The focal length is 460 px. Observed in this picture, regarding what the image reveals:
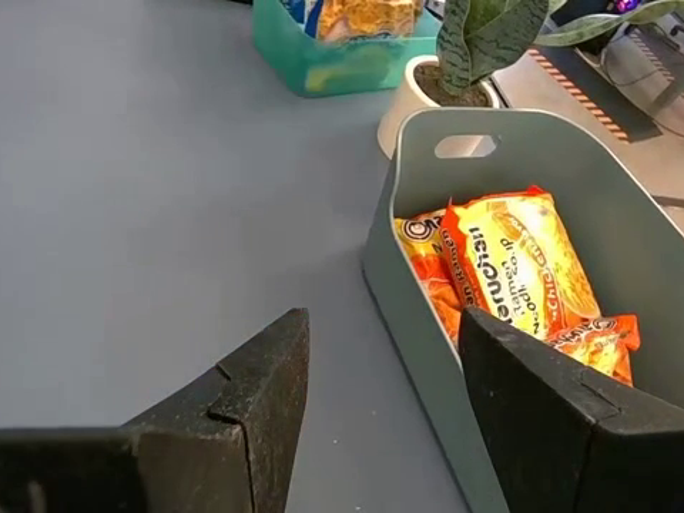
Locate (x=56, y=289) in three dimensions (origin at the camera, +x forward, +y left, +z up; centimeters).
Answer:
(27.9, 17.0, -2.0)

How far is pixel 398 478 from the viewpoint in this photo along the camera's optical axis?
27.5cm

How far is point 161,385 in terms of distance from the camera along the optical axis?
266 millimetres

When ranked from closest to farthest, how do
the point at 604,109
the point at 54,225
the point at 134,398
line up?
the point at 134,398, the point at 54,225, the point at 604,109

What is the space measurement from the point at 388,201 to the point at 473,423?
13.1 centimetres

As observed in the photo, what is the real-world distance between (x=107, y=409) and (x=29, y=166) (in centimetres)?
18.5

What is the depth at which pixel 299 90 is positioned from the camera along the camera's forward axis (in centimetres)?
45.5

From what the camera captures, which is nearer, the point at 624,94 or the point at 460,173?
the point at 460,173

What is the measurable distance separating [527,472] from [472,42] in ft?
1.151

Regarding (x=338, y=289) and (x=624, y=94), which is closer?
(x=338, y=289)

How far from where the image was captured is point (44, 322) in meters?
0.266

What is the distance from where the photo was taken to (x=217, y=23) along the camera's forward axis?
1.614ft

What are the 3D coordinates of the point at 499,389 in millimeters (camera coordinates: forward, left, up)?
(85, -29, -25)

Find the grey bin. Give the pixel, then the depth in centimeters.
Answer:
(583, 185), 34.9 centimeters

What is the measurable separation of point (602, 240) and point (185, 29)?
43.3 cm

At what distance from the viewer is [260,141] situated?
1.331 ft

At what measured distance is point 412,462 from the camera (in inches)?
11.18

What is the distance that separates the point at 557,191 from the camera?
362mm
